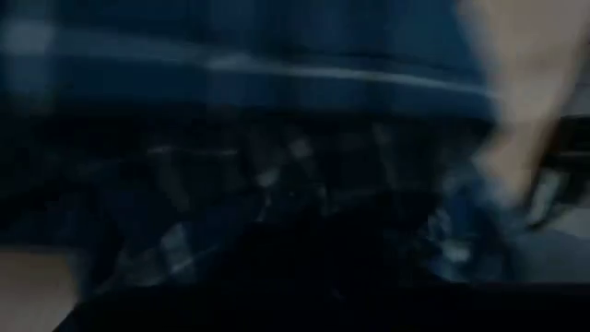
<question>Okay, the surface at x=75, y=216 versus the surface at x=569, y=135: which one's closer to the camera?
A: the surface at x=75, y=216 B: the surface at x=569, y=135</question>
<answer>A</answer>
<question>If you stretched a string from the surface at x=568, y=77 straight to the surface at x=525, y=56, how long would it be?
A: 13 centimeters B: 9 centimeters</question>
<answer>B</answer>
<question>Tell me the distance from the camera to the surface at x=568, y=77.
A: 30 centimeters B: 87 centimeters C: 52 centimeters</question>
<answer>A</answer>
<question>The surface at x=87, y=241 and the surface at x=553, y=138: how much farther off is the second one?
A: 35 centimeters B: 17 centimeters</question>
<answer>B</answer>
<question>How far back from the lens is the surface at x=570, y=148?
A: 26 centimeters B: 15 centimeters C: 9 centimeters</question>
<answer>A</answer>
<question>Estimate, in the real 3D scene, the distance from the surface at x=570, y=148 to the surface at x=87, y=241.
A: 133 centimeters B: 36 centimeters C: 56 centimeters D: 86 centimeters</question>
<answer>B</answer>
